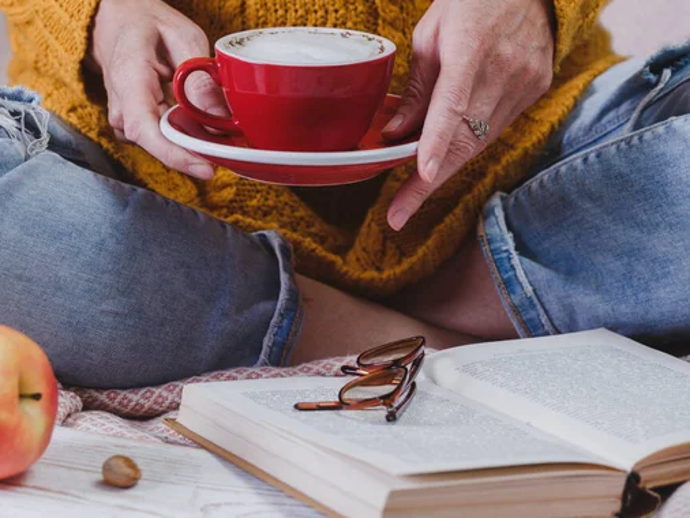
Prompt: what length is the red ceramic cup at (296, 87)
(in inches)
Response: Around 4.6in long.

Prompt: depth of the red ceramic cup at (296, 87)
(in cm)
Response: It's about 78.5cm away.

